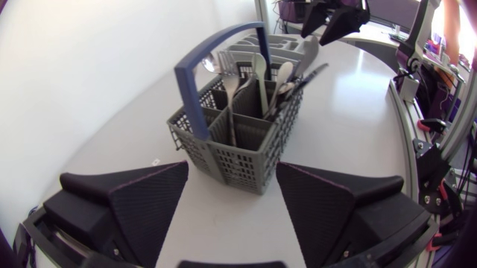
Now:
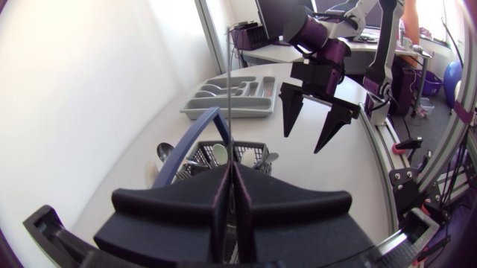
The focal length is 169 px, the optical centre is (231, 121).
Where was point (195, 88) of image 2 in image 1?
[237, 38]
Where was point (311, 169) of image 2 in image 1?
[338, 117]
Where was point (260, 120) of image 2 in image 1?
hidden
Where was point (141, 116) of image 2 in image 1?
[179, 54]
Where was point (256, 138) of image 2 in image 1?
hidden
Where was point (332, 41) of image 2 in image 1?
out of view
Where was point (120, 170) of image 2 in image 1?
[147, 96]
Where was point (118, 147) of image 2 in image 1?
[150, 77]
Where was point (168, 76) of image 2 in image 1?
[212, 26]
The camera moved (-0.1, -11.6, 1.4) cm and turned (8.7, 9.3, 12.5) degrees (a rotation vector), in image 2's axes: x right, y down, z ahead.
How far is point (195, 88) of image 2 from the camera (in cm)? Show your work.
Match in image 1: (237, 38)
Lens distortion: too large to triangulate
Depth by eye ≈ 97.6 cm
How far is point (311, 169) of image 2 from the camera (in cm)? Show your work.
Match in image 1: (338, 117)
Lens distortion: too large to triangulate
Depth by eye ≈ 35.6 cm
